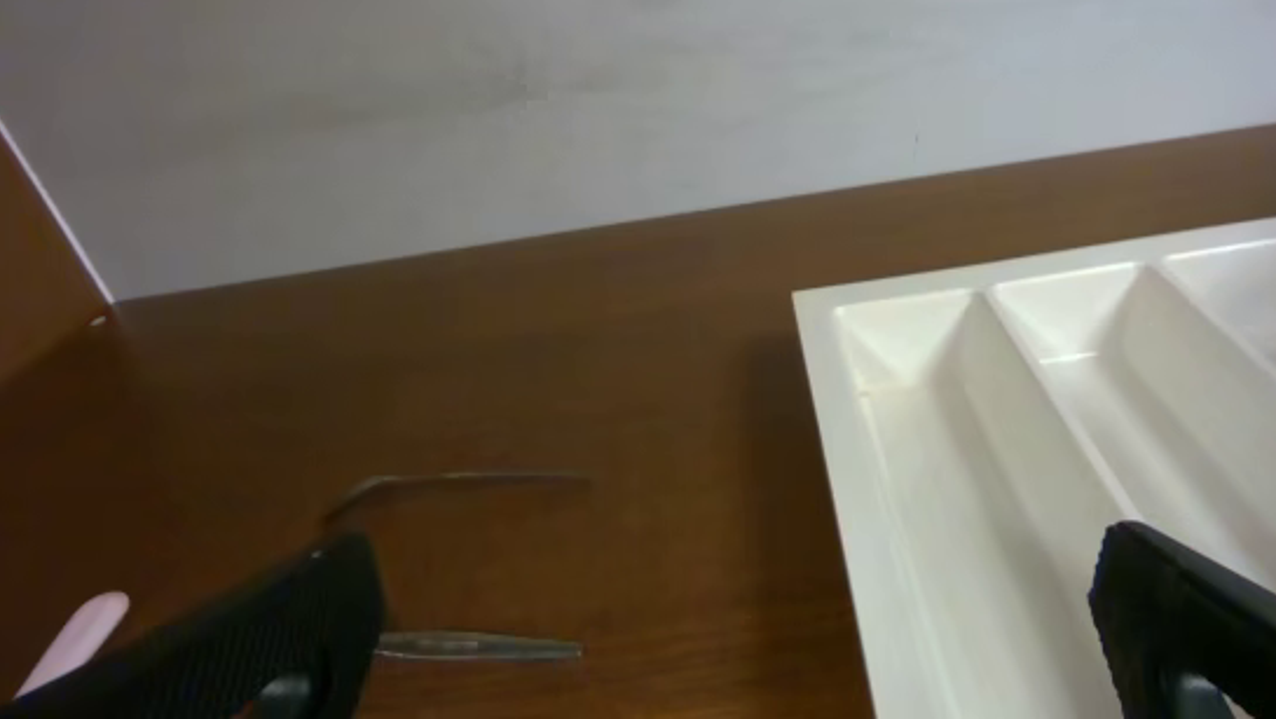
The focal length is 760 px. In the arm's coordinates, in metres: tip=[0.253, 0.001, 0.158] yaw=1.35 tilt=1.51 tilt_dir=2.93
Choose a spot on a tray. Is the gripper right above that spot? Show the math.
Tray: pixel (1216, 382)
Where the gripper would land: below the picture
Offset right in the picture ≈ 0.178 m
Offset up in the picture ≈ 0.191 m
Picture right, in the arm's axes = (cos(yaw), sin(yaw)) = (cos(1.35), sin(1.35)) = (0.219, 0.976)
Picture up, in the arm's axes = (-sin(yaw), cos(yaw)) = (-0.976, 0.219)
Move = offset right * picture right + offset up * picture up = 0.178 * (0.219, 0.976) + 0.191 * (-0.976, 0.219) = (-0.147, 0.216) m
Target = tip + move = (0.253, 0.001) + (-0.147, 0.216) = (0.106, 0.217) m
Distance to move = sqrt((-0.147)^2 + 0.216^2) = 0.261 m
Lined up (within 0.02 m)? 0.261 >= 0.02, so no
